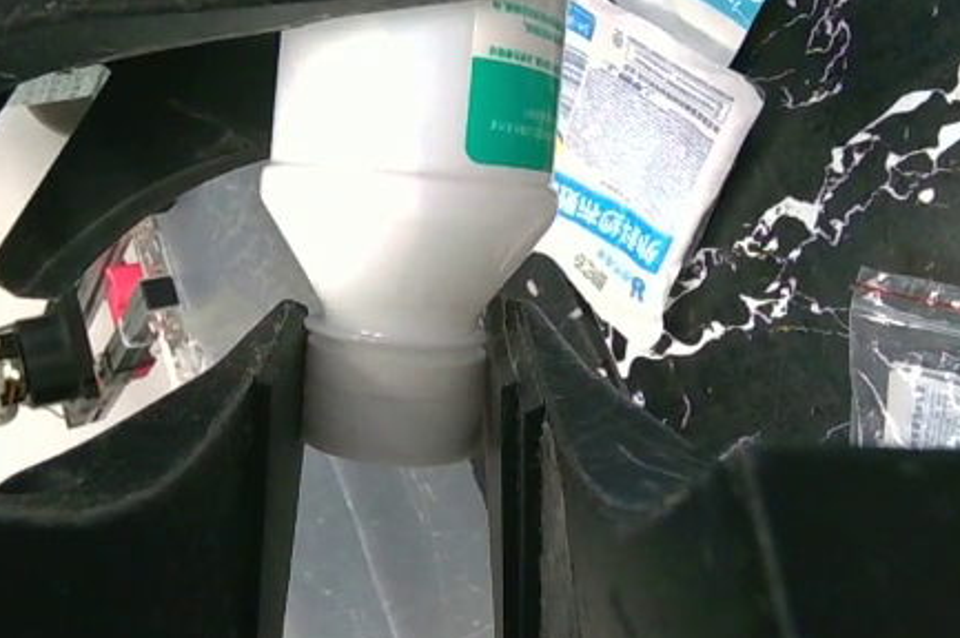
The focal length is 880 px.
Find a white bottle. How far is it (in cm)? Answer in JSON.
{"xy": [409, 196], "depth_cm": 11.7}
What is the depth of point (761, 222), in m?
0.29
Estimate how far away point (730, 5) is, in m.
0.28
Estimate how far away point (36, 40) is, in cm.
9.8
